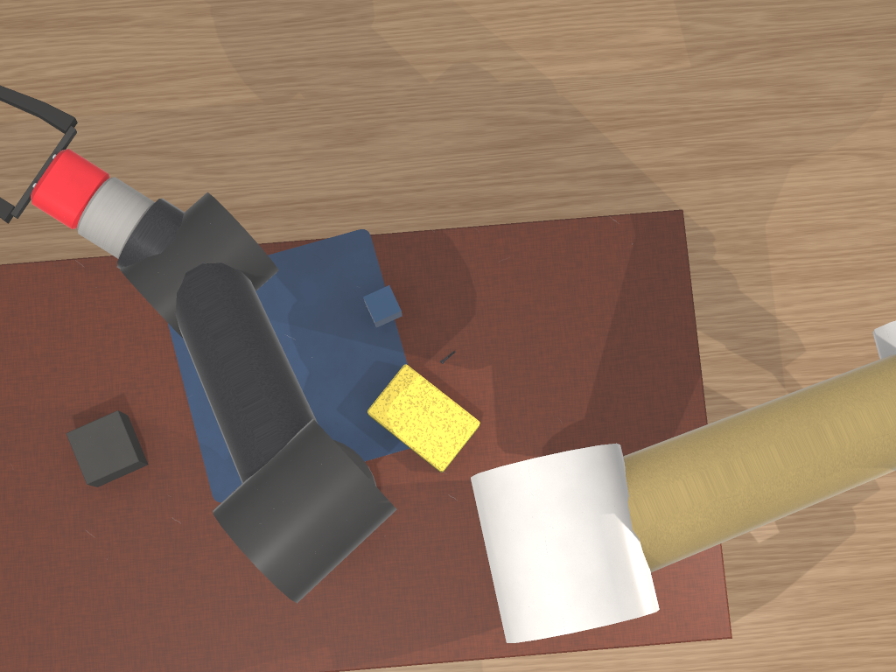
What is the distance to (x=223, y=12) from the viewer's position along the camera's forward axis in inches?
93.39

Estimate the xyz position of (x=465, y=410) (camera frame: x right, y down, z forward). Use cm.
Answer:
(2.0, 8.6, 159.7)

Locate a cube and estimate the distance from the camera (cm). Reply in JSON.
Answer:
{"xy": [382, 306], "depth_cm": 161.1}

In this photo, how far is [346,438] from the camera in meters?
1.62

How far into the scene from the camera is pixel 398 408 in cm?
159.7

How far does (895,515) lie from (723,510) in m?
1.36

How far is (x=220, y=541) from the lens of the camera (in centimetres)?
160.0

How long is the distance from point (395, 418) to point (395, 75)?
928 millimetres

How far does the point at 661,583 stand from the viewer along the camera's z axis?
5.221 ft

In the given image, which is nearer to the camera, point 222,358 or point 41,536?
point 222,358

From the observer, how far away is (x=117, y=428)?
157.1 cm

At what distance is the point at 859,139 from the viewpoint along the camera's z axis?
91.81 inches

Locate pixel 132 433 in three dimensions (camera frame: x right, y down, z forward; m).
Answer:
(-0.363, 0.112, 1.601)

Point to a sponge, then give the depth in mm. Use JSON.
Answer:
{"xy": [423, 418], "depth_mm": 1594}

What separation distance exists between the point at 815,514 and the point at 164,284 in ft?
4.22

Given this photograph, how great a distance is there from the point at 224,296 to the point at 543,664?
1102mm

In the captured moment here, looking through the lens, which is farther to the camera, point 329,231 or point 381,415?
point 329,231

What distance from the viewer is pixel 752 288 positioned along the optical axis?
90.12 inches

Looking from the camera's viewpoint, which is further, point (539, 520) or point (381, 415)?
point (381, 415)
